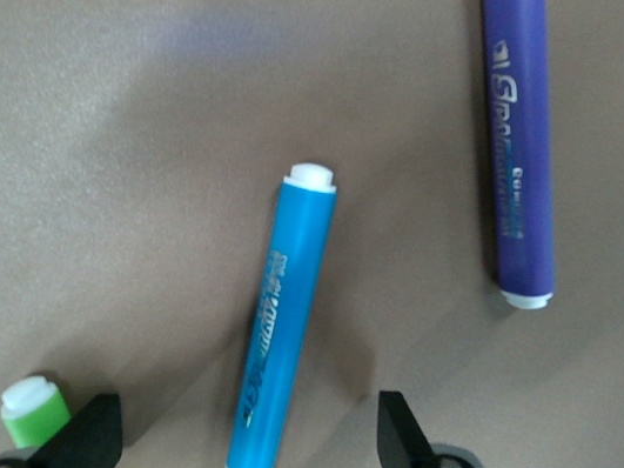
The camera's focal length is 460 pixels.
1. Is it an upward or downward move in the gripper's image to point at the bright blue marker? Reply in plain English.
For the jaws to point directly at the bright blue marker, the camera frame direction is up.
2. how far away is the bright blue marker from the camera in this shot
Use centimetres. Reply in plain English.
The camera sees the bright blue marker at a depth of 13.4 cm.
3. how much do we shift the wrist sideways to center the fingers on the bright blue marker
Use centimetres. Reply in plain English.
Centering the tool tip on the bright blue marker calls for a sideways translation of 0.9 cm right.
